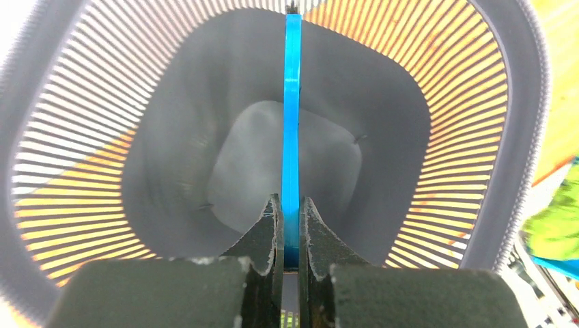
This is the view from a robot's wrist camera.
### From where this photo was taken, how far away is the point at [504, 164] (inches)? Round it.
6 in

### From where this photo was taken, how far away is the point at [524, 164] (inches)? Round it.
5 in

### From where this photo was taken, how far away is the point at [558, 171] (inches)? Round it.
17 in

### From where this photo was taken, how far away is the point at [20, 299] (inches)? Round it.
5 in

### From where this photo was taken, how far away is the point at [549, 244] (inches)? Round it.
15 in

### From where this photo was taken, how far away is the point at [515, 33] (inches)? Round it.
6 in

